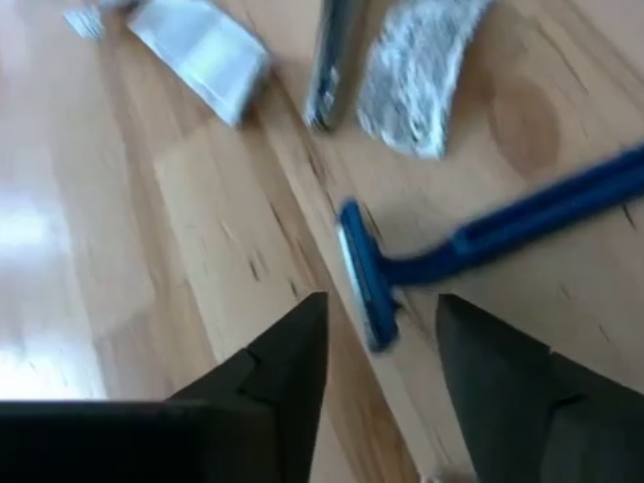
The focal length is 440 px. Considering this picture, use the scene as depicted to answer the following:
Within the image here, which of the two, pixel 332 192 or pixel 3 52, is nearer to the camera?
pixel 332 192

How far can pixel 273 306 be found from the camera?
0.129 m

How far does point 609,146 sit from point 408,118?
0.169 feet

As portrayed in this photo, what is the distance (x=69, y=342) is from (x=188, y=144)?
8.2 centimetres

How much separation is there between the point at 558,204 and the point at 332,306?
0.208 feet

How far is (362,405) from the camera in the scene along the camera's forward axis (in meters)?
0.112

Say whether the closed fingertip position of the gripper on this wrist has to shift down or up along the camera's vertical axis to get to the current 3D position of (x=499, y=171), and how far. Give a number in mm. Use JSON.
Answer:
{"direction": "up", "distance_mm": 39}

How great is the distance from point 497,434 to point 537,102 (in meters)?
0.085

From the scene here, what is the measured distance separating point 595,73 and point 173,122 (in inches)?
5.30

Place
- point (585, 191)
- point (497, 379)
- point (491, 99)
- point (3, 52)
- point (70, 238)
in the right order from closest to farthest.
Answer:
point (497, 379), point (585, 191), point (491, 99), point (70, 238), point (3, 52)

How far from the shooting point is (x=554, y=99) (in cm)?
11.0

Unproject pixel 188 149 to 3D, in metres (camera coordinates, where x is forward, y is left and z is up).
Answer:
(0.155, 0.047, 0.032)

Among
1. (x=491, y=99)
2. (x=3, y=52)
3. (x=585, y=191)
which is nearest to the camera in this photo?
(x=585, y=191)

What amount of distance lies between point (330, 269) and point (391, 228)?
2.1 cm

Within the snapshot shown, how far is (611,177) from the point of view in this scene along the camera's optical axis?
0.314ft

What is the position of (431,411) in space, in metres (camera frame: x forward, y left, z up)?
(0.106, -0.027, -0.042)

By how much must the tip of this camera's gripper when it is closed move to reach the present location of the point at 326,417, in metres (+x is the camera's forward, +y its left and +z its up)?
(0.007, 0.015, -0.027)

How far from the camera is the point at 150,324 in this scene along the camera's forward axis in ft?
0.474

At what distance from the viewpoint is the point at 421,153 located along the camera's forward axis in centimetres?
12.1

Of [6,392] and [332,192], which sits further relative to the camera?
[6,392]

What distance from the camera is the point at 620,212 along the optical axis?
0.099 metres

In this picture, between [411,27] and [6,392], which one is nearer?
[411,27]

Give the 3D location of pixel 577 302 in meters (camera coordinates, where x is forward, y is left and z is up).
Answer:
(0.098, -0.060, -0.014)

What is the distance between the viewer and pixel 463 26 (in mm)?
117

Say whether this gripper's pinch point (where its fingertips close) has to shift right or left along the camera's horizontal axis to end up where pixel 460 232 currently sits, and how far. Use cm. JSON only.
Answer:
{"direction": "right", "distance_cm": 1.8}

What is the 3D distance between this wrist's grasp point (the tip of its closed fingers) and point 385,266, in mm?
14

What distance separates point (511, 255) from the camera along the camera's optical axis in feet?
0.348
